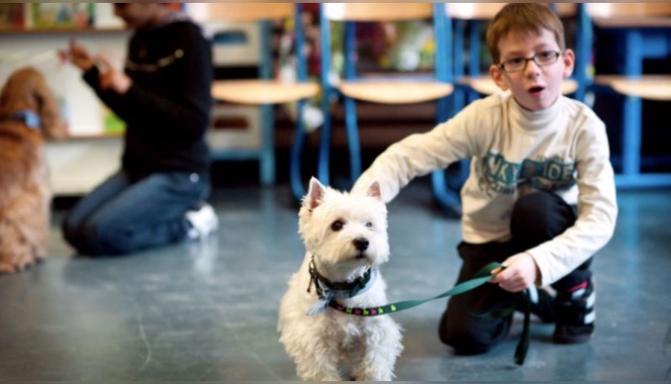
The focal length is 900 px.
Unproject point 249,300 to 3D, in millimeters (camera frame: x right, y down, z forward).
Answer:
(-287, 361, 3029)

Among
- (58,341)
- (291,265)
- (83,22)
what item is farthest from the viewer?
(83,22)

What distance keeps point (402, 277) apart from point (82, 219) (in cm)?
146

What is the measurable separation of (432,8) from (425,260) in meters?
1.88

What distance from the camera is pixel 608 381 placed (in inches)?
87.0

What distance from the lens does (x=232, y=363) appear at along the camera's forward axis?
241 cm

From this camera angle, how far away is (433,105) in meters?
5.95

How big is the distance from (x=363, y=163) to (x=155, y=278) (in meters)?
2.49

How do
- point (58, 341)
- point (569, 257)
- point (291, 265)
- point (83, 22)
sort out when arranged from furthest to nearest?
point (83, 22) > point (291, 265) > point (58, 341) > point (569, 257)

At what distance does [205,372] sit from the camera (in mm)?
2354

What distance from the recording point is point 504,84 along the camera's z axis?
2.32 metres

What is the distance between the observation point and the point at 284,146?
5.91m

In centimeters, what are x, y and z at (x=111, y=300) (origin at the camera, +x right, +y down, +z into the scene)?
(-76, 37, 307)

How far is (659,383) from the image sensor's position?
2.09 metres

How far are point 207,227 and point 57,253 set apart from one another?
2.12 feet

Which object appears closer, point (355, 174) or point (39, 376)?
point (39, 376)

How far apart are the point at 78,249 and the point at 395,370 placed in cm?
196

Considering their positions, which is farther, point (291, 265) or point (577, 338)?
point (291, 265)

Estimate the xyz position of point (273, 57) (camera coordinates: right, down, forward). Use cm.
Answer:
(-39, -86, 577)

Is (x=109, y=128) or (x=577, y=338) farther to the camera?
(x=109, y=128)

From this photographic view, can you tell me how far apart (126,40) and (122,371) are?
2688mm

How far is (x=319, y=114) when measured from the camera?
575 cm

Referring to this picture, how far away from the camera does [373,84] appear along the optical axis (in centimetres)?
464
